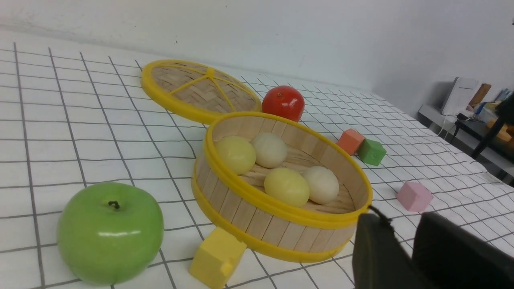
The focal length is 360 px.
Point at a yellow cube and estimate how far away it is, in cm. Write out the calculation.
Pixel: (218, 255)
Edge pixels: (199, 247), (234, 270)
Apparent span = √((234 - 199)² + (270 - 247)²) = 42 px
True span ≈ 3.8 cm
Depth = focal length · true span / apparent span = 360 · 3.8 / 42 = 32.6 cm
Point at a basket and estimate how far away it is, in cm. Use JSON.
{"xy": [302, 234], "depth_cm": 37.0}
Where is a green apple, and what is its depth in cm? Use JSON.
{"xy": [111, 223], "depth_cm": 26.5}
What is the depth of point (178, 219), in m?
0.382
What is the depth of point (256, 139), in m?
0.479
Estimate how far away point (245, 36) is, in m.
0.817
